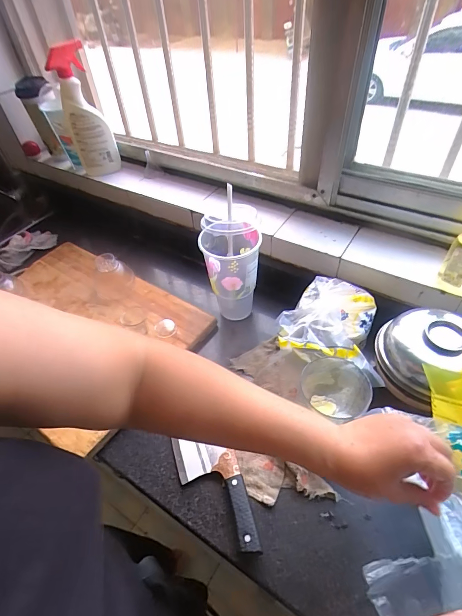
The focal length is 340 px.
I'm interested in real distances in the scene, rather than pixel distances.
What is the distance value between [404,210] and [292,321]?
31.0 centimetres

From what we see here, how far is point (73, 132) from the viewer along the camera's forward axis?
83.5 cm

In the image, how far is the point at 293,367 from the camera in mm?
585

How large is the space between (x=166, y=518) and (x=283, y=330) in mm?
949

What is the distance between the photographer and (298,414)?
32.3 cm

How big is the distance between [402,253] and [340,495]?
44.8 cm

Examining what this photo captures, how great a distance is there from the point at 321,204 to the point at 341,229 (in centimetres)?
6.4

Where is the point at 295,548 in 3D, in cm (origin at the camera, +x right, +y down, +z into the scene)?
(8.2, 30.4, 43.4)

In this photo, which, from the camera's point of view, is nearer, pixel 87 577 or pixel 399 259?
pixel 87 577

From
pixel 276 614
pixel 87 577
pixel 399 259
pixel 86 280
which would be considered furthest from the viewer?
pixel 276 614

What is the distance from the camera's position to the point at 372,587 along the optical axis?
0.364 meters

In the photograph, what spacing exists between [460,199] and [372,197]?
5.52 inches

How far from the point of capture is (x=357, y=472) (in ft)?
0.994

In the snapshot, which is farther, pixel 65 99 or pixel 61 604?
pixel 65 99

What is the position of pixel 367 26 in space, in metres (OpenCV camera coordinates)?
(0.188, -0.388, 0.473)

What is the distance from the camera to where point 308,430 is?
1.017 feet

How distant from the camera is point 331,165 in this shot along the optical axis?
62.4 cm

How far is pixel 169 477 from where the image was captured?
19.61 inches

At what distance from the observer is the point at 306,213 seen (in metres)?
0.717

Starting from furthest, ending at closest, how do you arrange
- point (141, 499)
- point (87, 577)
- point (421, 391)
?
point (141, 499) → point (421, 391) → point (87, 577)

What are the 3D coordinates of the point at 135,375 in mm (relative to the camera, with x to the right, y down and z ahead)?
(-81, 58, 292)

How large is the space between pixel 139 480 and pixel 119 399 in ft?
0.916
